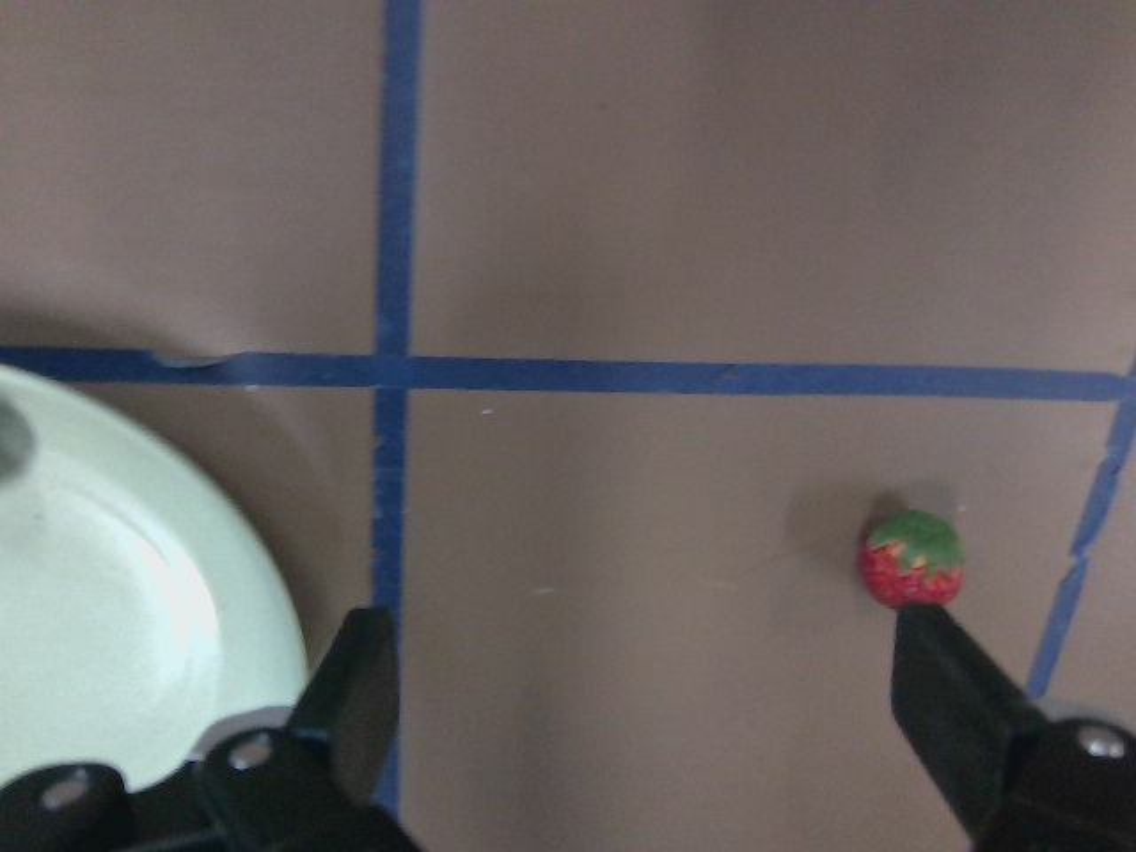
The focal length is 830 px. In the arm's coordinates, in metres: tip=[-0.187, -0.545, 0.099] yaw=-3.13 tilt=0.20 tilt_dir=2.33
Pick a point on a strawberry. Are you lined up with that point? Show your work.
Strawberry: pixel (913, 558)
Where the gripper would land: (582, 441)
Gap right in the picture ~ 0.100 m
Gap up in the picture ~ -0.037 m
Picture right, in the arm's axes = (cos(yaw), sin(yaw)) = (cos(-3.13), sin(-3.13)) = (-1.000, -0.012)
Picture up, in the arm's axes = (-sin(yaw), cos(yaw)) = (0.012, -1.000)
Move = gap right * picture right + gap up * picture up = 0.100 * (-1.000, -0.012) + (-0.037) * (0.012, -1.000) = (-0.100, 0.036) m
New position = tip + move = (-0.187, -0.545) + (-0.100, 0.036) = (-0.287, -0.509) m
Distance to move = sqrt((-0.100)**2 + 0.036**2) = 0.106 m
Lined up (within 0.02 m)? 0.106 >= 0.02, so no
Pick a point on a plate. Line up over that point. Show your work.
Plate: pixel (148, 616)
Where the gripper would land: (582, 441)
Gap right in the picture ~ -0.132 m
Gap up in the picture ~ -0.043 m
Picture right, in the arm's axes = (cos(yaw), sin(yaw)) = (cos(-3.13), sin(-3.13)) = (-1.000, -0.012)
Picture up, in the arm's axes = (-sin(yaw), cos(yaw)) = (0.012, -1.000)
Move = gap right * picture right + gap up * picture up = -0.132 * (-1.000, -0.012) + (-0.043) * (0.012, -1.000) = (0.131, 0.045) m
New position = tip + move = (-0.187, -0.545) + (0.131, 0.045) = (-0.056, -0.500) m
Distance to move = sqrt(0.131**2 + 0.045**2) = 0.139 m
Already lined up (within 0.02 m)? 0.139 >= 0.02, so no
